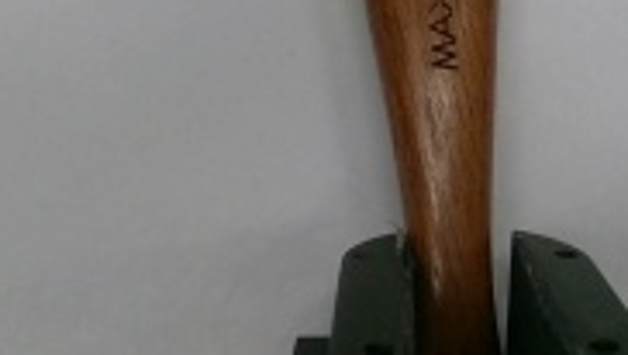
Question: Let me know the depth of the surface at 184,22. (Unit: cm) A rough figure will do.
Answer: 12 centimetres.

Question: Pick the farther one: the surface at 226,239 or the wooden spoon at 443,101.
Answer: The surface at 226,239.

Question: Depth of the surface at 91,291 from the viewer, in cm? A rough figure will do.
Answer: 11 centimetres.

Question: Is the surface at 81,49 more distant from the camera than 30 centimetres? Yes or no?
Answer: No.

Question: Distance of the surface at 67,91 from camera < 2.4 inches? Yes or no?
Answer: No.

